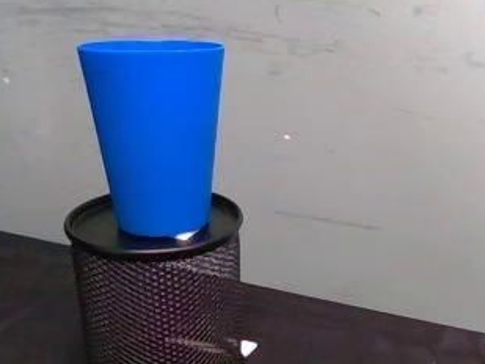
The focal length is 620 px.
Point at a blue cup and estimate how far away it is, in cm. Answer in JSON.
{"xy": [153, 90], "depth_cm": 24.9}
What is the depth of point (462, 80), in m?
0.597
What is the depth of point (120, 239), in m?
0.278
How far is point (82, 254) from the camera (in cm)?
27.6
